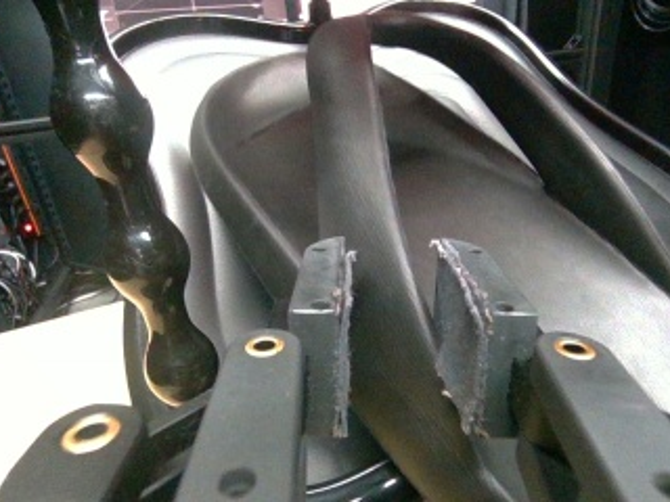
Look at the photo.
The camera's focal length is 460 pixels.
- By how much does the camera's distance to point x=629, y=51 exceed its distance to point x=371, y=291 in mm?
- 1150 millimetres
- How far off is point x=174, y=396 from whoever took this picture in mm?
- 86 millimetres
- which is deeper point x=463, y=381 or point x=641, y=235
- point x=641, y=235
